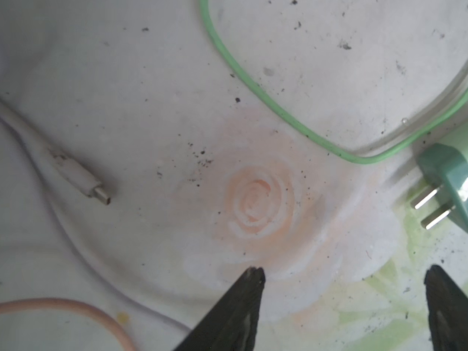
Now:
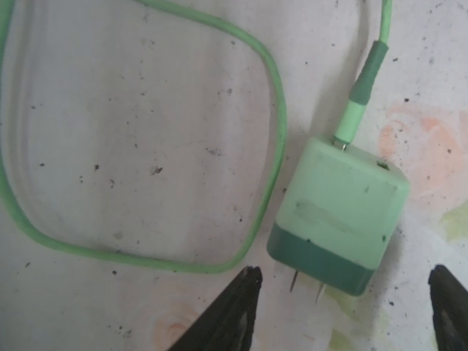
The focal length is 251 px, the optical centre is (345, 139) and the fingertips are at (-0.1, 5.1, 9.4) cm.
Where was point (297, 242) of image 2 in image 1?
[466, 174]
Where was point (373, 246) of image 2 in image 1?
out of view
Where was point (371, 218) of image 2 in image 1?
out of view
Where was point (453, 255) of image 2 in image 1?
out of view
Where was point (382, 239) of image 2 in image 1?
out of view
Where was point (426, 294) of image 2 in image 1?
[467, 267]
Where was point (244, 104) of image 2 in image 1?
[444, 53]
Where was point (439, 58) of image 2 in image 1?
out of view
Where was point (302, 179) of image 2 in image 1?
out of view
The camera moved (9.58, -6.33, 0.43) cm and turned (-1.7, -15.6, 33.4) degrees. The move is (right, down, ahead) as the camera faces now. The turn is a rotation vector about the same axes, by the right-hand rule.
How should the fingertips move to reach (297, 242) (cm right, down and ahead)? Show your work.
Match in image 1: (466, 174)
Lens distortion: small
With the camera's turn undone = (466, 174) rotated by (1.7, 15.6, -33.4) degrees = (559, 64)
Parallax in x = 559 - 297 = 262 px
Pixels from centre = 559 - 345 = 214 px
Depth = (focal length * move right - pixels from centre * move ahead) / parallax = (251 * 9.58 - 214 * 0.43) / 262 = (2404.58 - 92.02) / 262 = 2312.56 / 262 = 8.8 cm
Right of the camera ~ -1.7 cm
Down from the camera ~ 3.4 cm
Offset = (right, down, depth) - fingertips = (-1.7, 3.4, 8.8) - (-0.1, 5.1, 9.4) = (-1.6, -1.7, -0.6) cm
Between the fingers? maybe
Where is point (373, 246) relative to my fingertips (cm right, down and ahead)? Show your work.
Match in image 1: out of view, so can't triangulate
Depth by eye ~ 8.7 cm
Right of the camera ~ 1.0 cm
Down from the camera ~ 3.5 cm
Offset = (right, down, depth) - fingertips = (1.0, 3.5, 8.7) - (-0.1, 5.1, 9.4) = (1.1, -1.6, -0.7) cm
Between the fingers? maybe
